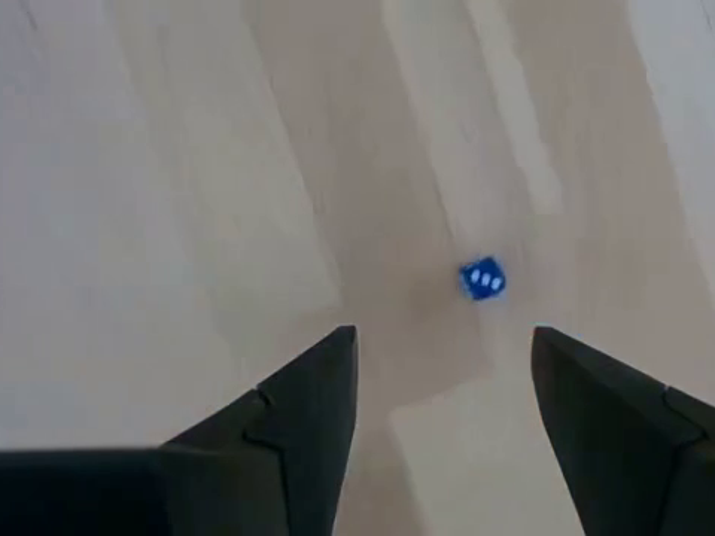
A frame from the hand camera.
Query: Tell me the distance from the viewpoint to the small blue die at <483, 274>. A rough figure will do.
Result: 18 centimeters
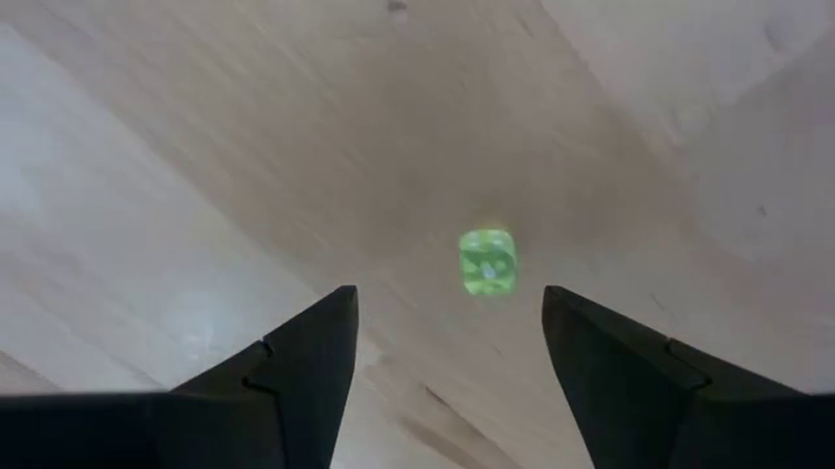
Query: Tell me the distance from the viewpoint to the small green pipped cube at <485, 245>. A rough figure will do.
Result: 11 centimeters
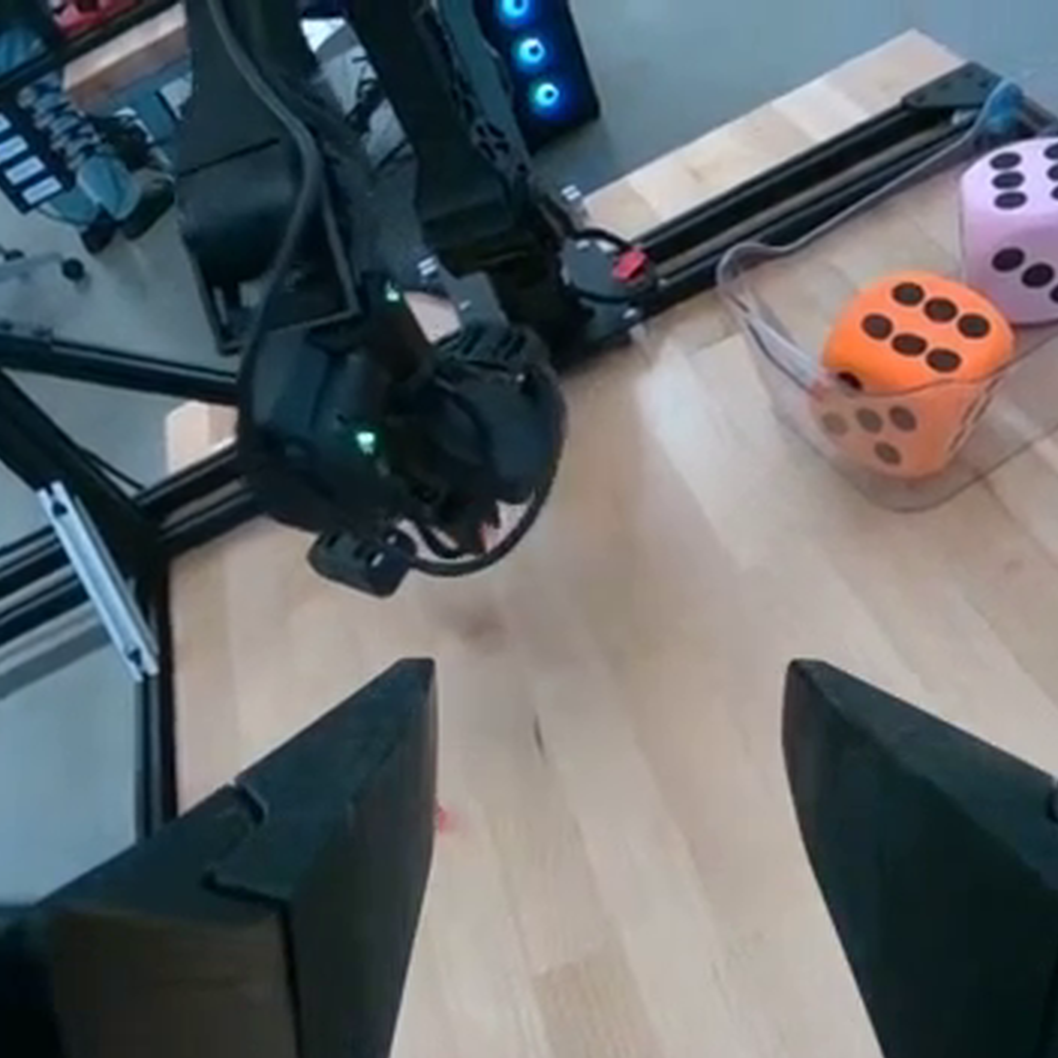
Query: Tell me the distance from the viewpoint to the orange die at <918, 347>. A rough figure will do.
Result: 51 centimeters
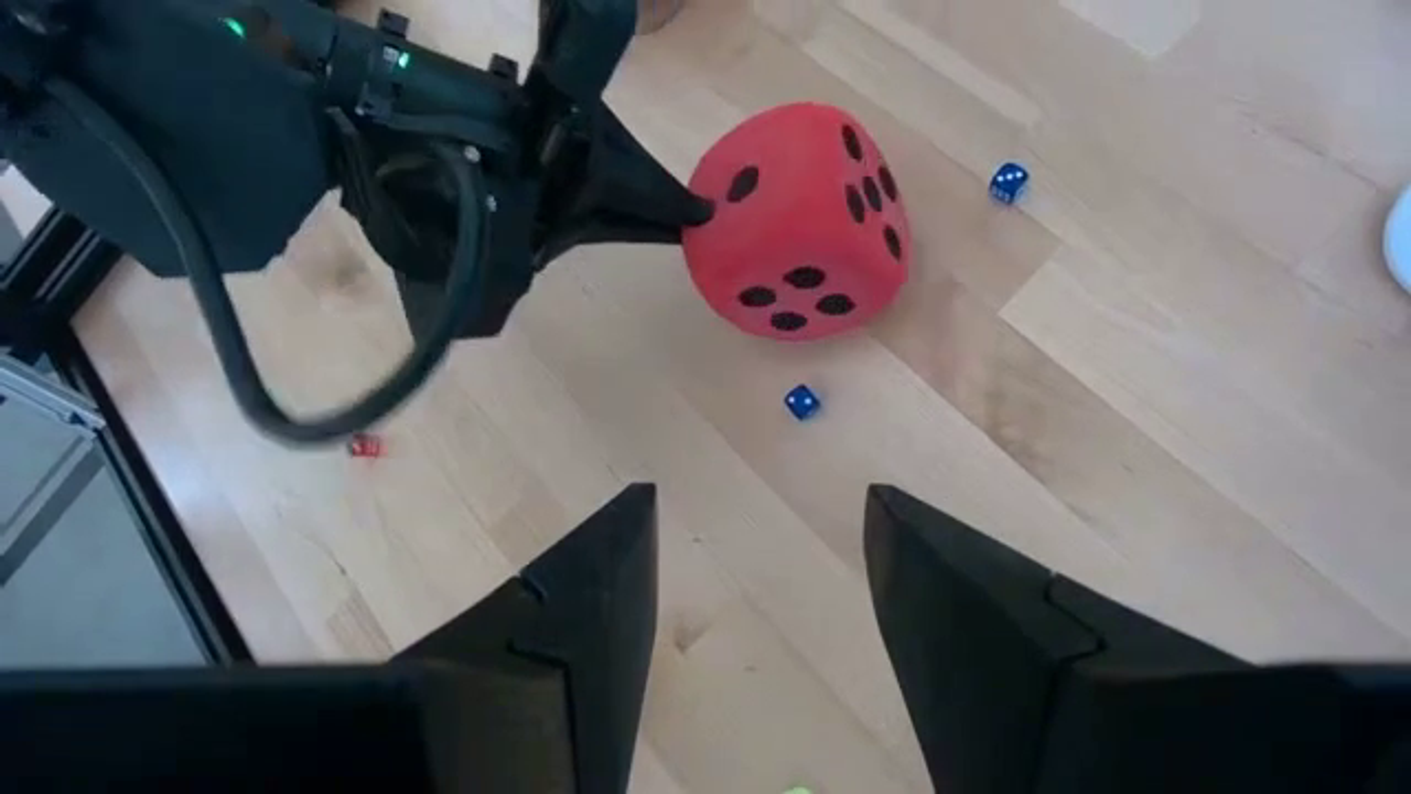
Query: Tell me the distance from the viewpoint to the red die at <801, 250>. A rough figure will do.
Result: 30 centimeters
